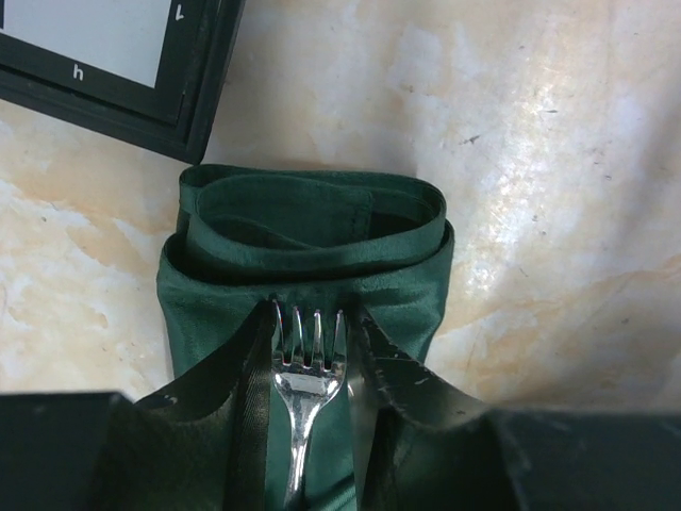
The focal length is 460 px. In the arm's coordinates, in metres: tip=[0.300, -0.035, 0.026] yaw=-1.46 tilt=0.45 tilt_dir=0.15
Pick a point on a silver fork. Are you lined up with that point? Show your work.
Silver fork: pixel (309, 378)
Going straight down, the gripper lands at: (311, 315)
Gap right in the image ≈ -0.001 m
Gap up in the image ≈ -0.014 m
Image right, in the arm's axes = (cos(yaw), sin(yaw)) = (cos(-1.46), sin(-1.46)) = (0.111, -0.994)
Image up, in the arm's axes = (-sin(yaw), cos(yaw)) = (0.994, 0.111)
Move = gap right × image right + gap up × image up = -0.001 × (0.111, -0.994) + (-0.014) × (0.994, 0.111) = (-0.014, -0.001) m
Target = tip + move = (0.300, -0.035) + (-0.014, -0.001) = (0.286, -0.036) m
Length of the move = √((-0.014)² + (-0.001)²) = 0.014 m
Lined up (within 0.02 m)? 0.014 < 0.02, so yes
